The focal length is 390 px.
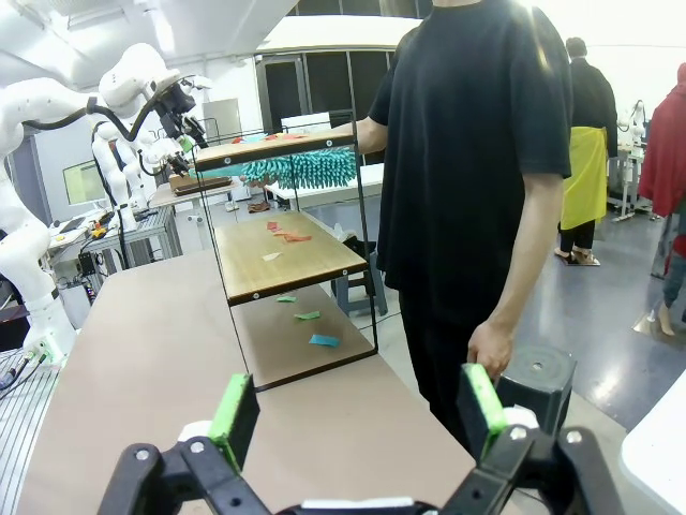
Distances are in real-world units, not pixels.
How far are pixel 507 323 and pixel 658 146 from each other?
5.327 ft

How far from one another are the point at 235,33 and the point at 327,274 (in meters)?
5.28

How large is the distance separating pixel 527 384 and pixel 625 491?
63.1cm

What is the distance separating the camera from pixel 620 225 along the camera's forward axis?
3.09m

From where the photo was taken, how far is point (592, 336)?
172.1 cm

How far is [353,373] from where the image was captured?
22.50 inches

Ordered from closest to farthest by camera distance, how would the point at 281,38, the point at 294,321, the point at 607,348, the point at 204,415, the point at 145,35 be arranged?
the point at 204,415, the point at 294,321, the point at 607,348, the point at 145,35, the point at 281,38

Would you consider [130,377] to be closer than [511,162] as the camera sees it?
No

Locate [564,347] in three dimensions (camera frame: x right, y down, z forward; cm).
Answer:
(112.2, 39.4, 170.1)

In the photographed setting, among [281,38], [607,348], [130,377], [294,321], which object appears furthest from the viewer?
[281,38]

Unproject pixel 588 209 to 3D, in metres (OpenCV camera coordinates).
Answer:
(1.637, -0.394, 2.177)

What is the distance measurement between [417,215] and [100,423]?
66.9 cm

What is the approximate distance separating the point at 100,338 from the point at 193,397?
1.214ft

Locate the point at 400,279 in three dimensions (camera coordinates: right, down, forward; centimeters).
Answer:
(12.2, 2.2, 80.9)

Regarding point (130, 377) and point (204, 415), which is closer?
point (204, 415)

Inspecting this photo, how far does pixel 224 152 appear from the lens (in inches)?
16.99

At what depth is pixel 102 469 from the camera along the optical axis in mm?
403

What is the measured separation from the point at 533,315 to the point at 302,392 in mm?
1868

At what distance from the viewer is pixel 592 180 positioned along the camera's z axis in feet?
6.91

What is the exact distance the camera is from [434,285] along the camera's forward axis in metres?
0.73

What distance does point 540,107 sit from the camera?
473 millimetres

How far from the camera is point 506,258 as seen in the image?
632mm

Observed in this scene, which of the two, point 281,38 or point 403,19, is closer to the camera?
point 281,38
